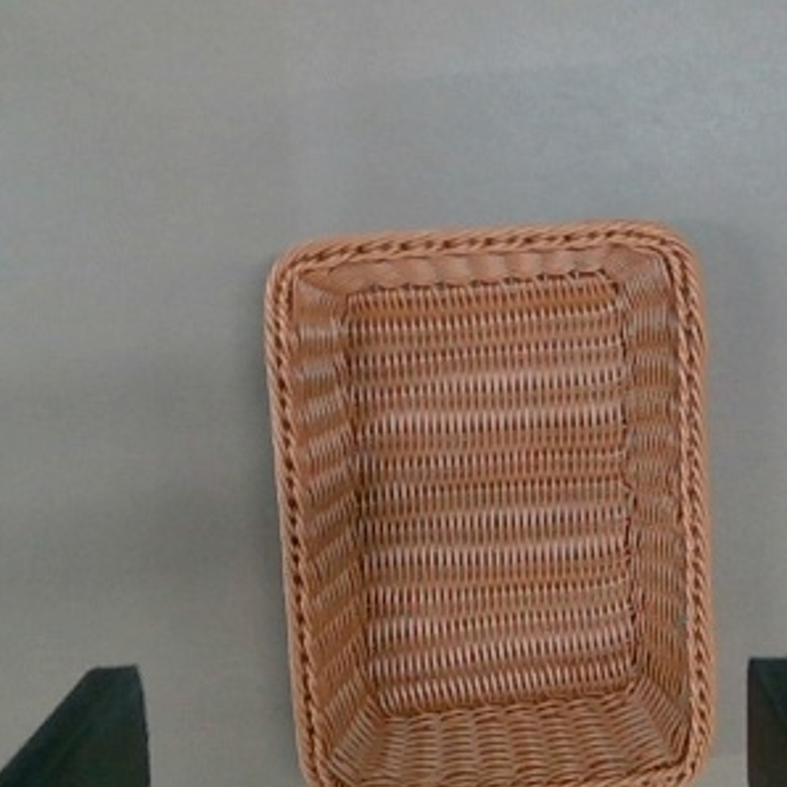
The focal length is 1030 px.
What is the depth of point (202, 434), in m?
0.633
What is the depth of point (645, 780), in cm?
58.3
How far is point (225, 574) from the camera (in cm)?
64.1
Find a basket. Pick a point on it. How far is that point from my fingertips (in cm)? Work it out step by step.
Where the fingertips would meet: at (449, 680), depth ≈ 16.4 cm
Basket: at (489, 389), depth ≈ 62.9 cm
Ahead = object depth - fingertip depth = 62.9 - 16.4 = 46.5 cm
Right of the fingertips ≈ -0.5 cm
Down from the fingertips ≈ -1.0 cm
Total distance = √(ahead² + right² + down²) = √(46.5² + (-0.5)² + (-1.0)²) = 46.5 cm
